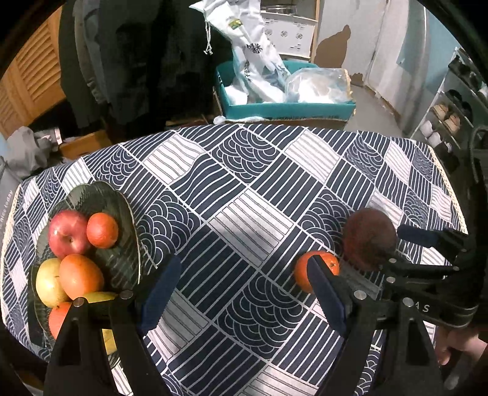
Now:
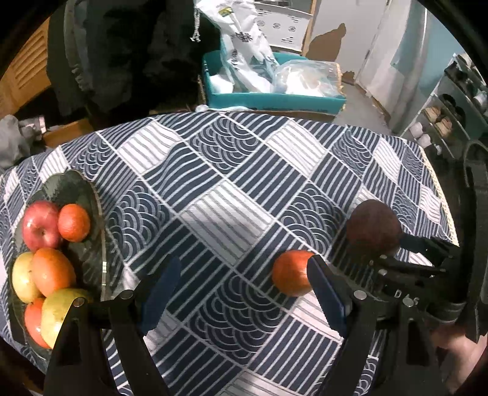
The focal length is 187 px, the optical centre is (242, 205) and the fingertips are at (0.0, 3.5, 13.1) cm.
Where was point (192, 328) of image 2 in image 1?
[221, 325]
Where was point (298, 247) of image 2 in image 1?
[317, 249]
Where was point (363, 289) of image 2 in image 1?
[378, 287]
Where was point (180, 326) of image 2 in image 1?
[210, 323]
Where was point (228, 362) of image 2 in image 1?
[253, 357]
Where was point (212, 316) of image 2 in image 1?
[239, 314]
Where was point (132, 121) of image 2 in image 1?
[155, 134]
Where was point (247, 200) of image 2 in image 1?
[269, 207]
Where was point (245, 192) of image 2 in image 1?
[267, 200]
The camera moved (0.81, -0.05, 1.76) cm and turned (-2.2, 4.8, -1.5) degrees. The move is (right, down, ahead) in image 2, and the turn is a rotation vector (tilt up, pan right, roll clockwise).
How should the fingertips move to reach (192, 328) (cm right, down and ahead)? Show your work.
In image 1: (221, 325)
Lens distortion: too large to triangulate
Estimated depth ≈ 13.4 cm
Right of the camera ≈ -4.4 cm
Down from the camera ≈ 10.8 cm
Offset = (right, down, depth) − fingertips = (-4.4, 10.8, 13.4) − (0.0, 3.5, 13.1) = (-4.4, 7.3, 0.3) cm
Between the fingers? no
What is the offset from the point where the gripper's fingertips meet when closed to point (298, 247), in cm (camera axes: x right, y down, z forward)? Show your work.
In image 1: (317, 249)
Lens distortion: small
With the camera's turn undone = (317, 249) rotated by (2.2, -4.8, 1.5) degrees = (298, 242)
Parallax in y = 242 − 247 = -5 px, too small to triangulate
Estimated depth ≈ 19.7 cm
Right of the camera ≈ 6.2 cm
Down from the camera ≈ 4.7 cm
Offset = (right, down, depth) − fingertips = (6.2, 4.7, 19.7) − (0.0, 3.5, 13.1) = (6.2, 1.2, 6.6) cm
Between the fingers? no
